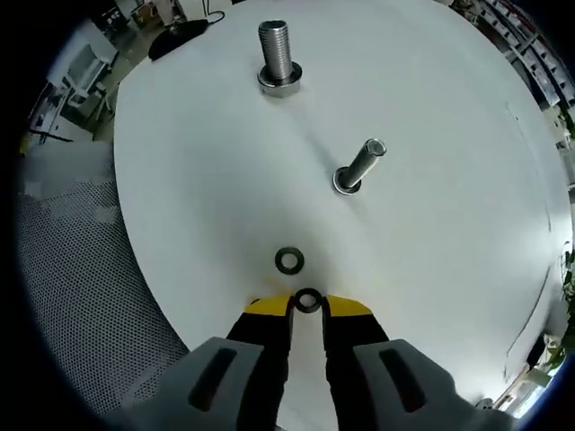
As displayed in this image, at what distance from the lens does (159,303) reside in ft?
0.418

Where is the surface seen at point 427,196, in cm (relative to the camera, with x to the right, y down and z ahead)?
(10.8, -1.3, 13.1)

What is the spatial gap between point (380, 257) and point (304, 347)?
94 mm

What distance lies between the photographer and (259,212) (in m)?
0.133

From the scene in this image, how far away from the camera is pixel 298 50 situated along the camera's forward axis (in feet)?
0.491

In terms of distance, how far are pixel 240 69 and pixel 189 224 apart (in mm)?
162

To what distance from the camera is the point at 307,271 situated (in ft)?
0.420

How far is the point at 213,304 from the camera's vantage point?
0.417 feet

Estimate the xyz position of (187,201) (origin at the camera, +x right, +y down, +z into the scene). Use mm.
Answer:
(-92, -8, 136)

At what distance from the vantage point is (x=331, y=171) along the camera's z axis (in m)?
0.134

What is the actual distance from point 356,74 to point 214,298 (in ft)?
0.790

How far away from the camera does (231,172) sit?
137 mm

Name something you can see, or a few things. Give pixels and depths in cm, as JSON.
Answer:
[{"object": "white table", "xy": [431, 269], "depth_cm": 12.5}]

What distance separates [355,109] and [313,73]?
0.057 metres

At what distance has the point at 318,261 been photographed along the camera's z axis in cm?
12.9

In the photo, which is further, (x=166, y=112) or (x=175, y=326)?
(x=166, y=112)
